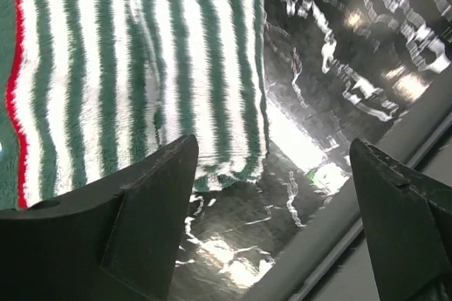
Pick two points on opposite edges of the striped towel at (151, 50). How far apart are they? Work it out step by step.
Real size: about 14.0 cm
Edges: (17, 50), (262, 50)
Size in the image = 262 - 17 = 245 px
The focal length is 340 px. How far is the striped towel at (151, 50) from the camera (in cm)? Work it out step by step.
Distance = focal length * real size / size in the image = 340 * 14.0 / 245 = 19.4 cm
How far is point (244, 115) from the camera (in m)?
0.18
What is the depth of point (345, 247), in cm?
25.8
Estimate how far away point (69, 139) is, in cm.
19.1
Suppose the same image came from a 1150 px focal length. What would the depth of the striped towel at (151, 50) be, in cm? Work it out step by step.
Distance = focal length * real size / size in the image = 1150 * 14.0 / 245 = 65.7 cm
